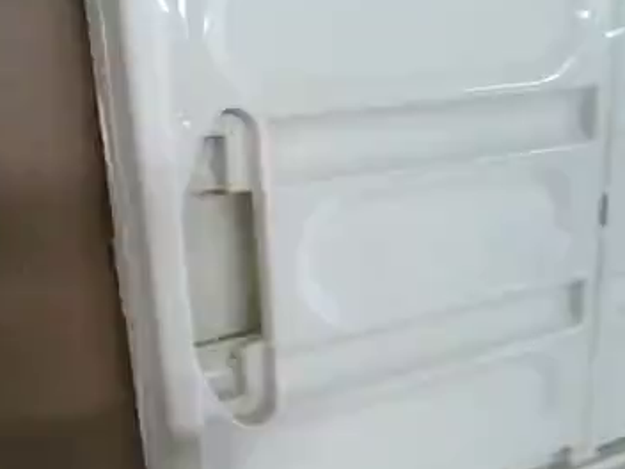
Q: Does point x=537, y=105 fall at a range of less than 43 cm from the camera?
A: yes
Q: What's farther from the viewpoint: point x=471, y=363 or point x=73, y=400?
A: point x=471, y=363
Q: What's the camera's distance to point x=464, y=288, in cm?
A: 29 cm
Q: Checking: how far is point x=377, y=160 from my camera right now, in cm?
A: 26 cm
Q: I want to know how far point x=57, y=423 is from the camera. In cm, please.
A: 25 cm
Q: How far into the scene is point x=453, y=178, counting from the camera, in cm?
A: 28 cm
